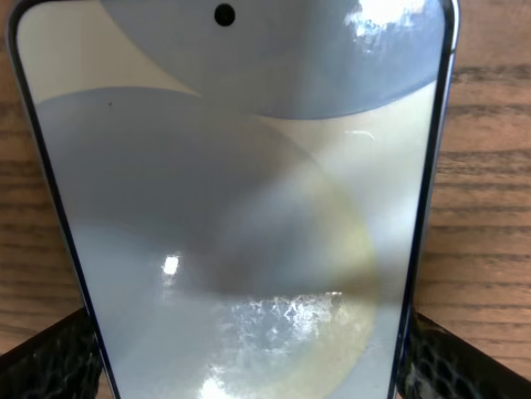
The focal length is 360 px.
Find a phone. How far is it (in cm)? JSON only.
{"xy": [236, 116], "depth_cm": 6.3}
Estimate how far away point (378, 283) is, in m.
0.076
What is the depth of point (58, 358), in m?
0.073
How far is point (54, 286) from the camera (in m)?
0.092
